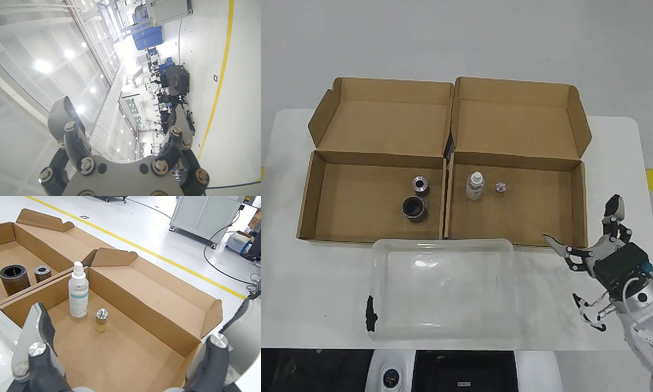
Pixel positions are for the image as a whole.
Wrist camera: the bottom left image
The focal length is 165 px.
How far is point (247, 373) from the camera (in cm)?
37.5
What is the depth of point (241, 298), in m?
1.676
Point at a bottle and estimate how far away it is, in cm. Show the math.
Position in the image: (79, 296)
Opposite edges: (68, 289), (88, 289)
Size in pixels = 88 - 68 = 20 px
Actual size: about 4.0 cm
Distance from the camera = focal length * actual size / size in pixels = 165 * 4.0 / 20 = 33.0 cm
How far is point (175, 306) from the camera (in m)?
0.434
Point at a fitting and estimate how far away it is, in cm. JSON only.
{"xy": [101, 320], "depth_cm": 35.1}
